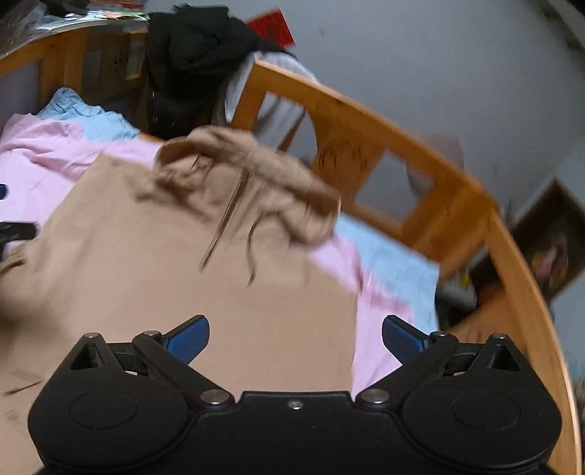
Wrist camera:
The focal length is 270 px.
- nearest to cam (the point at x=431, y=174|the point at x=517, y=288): point at x=517, y=288
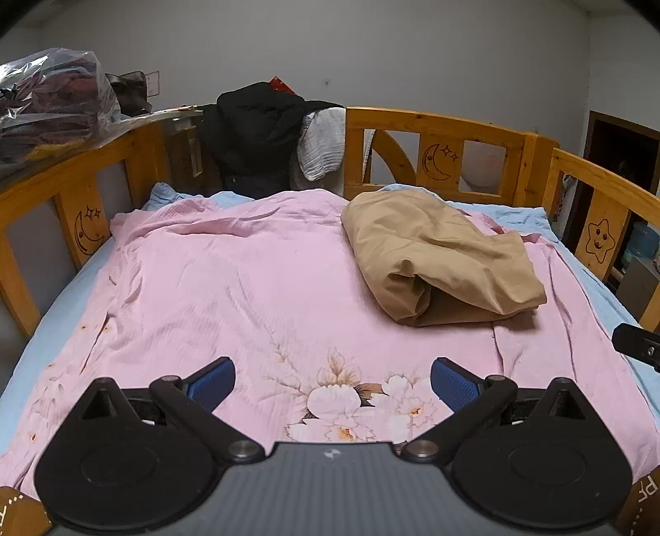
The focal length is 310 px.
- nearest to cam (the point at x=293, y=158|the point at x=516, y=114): point at x=293, y=158
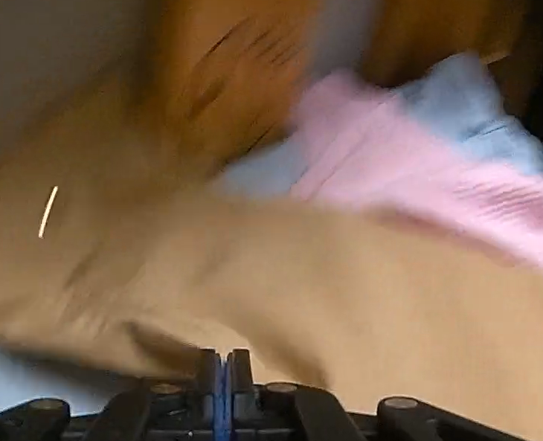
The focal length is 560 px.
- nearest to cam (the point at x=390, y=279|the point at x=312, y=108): point at x=390, y=279
